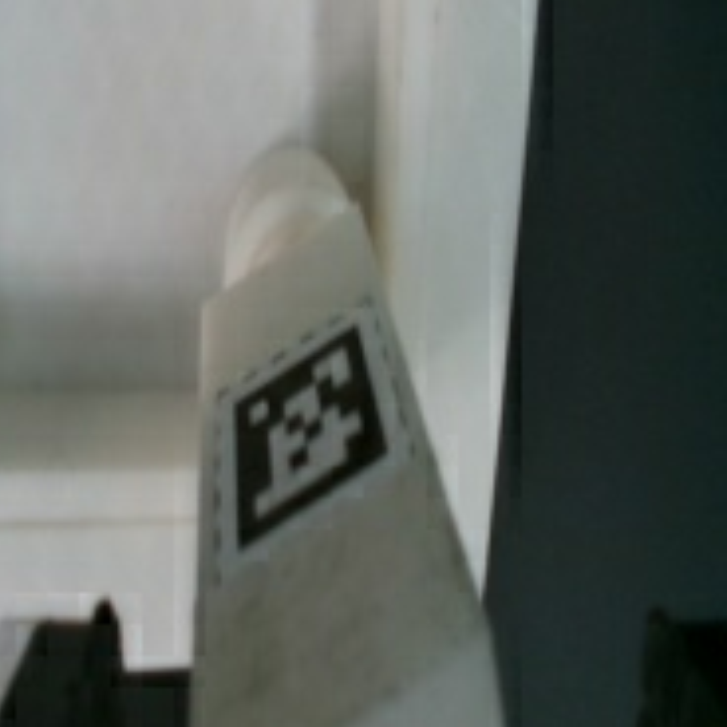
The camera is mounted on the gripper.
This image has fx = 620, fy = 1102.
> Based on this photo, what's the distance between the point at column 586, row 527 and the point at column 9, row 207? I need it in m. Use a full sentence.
Measured point to point, the point at column 586, row 527 and the point at column 9, row 207 are 0.163 m apart.
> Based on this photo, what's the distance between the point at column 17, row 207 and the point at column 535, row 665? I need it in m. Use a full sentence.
Measured point to point, the point at column 17, row 207 and the point at column 535, row 665 are 0.161 m apart.
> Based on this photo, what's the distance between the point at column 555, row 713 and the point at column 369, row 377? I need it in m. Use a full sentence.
Measured point to point, the point at column 555, row 713 and the point at column 369, row 377 are 0.141 m apart.
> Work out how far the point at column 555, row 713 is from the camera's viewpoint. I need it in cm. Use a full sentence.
The point at column 555, row 713 lies at roughly 20.1 cm from the camera.
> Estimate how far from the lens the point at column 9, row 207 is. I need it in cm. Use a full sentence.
In camera coordinates, the point at column 9, row 207 has a depth of 14.0 cm.
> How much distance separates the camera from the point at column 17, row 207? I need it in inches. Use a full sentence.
In this image, the depth of the point at column 17, row 207 is roughly 5.5 in.
